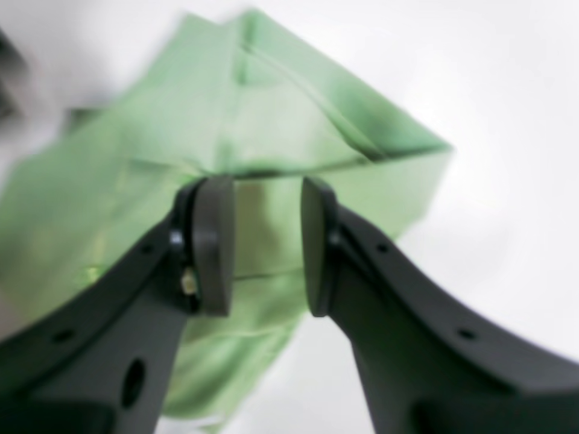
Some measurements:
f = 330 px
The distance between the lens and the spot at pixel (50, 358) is 1.9 in.
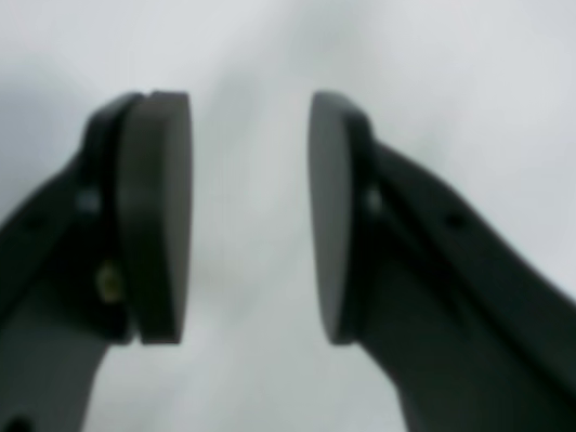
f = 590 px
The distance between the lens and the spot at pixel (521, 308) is 2.7 in.
